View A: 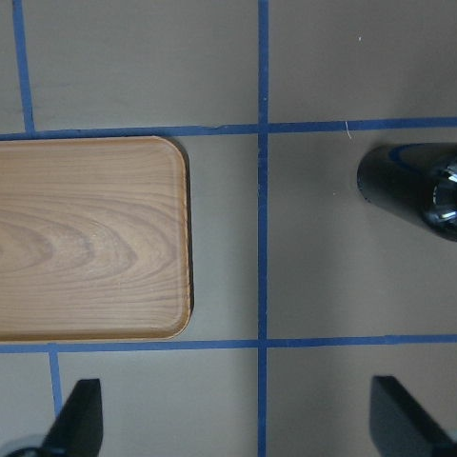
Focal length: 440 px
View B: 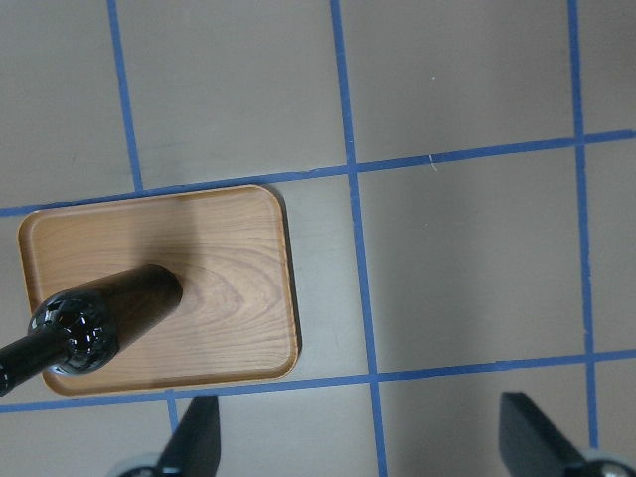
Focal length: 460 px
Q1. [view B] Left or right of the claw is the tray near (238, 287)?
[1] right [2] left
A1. 2

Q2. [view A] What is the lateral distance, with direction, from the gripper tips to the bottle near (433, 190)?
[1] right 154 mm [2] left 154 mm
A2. 1

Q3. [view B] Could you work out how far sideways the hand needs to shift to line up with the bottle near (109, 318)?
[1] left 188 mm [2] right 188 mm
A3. 1

